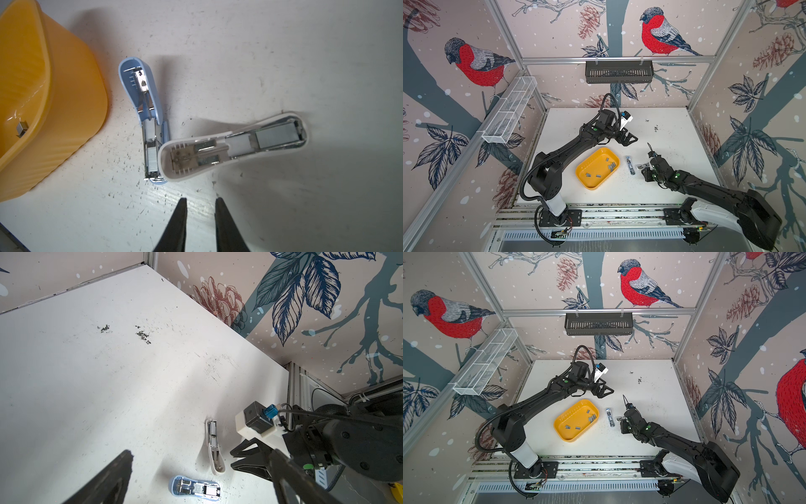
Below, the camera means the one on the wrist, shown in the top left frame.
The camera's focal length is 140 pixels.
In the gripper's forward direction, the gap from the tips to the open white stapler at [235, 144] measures 3.5 cm.
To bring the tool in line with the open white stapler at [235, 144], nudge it right.
